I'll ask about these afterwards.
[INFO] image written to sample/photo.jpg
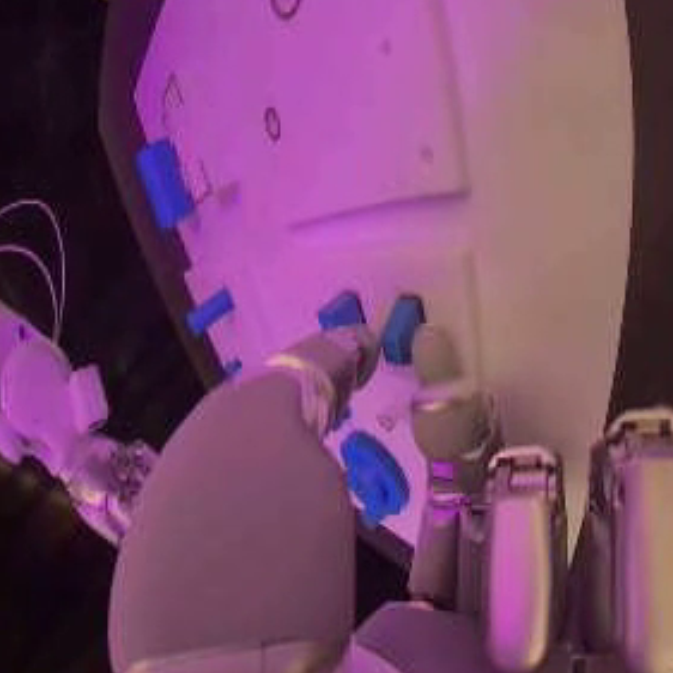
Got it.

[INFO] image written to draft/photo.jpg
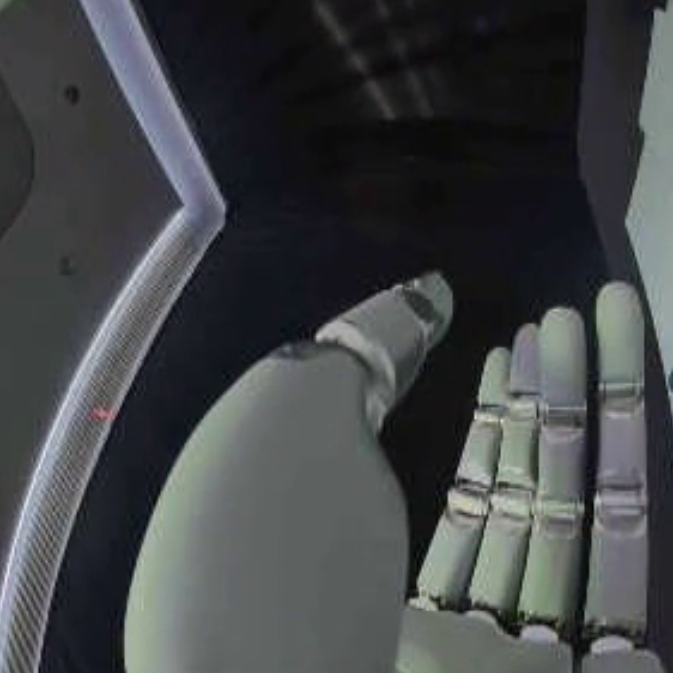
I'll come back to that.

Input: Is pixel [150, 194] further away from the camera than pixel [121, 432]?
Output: Yes.
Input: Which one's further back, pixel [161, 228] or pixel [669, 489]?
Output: Pixel [161, 228].
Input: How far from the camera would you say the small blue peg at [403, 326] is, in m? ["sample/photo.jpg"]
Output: 0.122 m.
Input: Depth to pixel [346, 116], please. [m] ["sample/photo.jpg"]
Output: 0.118 m.
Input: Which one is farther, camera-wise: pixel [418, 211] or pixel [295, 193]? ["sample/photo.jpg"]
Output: Pixel [295, 193].
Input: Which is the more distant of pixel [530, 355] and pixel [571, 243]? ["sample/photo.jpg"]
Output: Pixel [530, 355].
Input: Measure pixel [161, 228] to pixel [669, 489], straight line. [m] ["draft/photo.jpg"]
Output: 1.871 m.
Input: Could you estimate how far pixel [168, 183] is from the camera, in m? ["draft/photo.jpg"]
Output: 1.555 m.
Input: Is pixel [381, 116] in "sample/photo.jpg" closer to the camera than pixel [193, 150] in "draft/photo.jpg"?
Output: Yes.
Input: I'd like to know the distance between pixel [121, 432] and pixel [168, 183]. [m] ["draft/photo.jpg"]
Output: 0.992 m.
